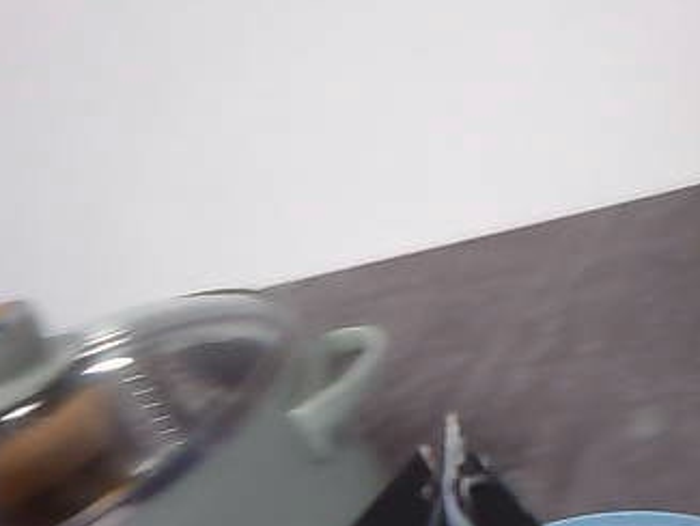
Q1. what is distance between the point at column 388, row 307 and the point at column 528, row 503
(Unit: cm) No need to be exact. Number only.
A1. 35

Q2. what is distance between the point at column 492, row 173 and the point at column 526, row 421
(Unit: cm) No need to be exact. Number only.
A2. 34

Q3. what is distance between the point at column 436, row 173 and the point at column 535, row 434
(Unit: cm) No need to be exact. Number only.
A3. 38

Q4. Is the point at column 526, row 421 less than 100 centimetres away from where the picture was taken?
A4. yes

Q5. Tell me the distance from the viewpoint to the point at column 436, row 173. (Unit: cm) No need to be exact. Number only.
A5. 87

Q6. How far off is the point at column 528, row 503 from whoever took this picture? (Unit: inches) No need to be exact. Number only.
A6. 19

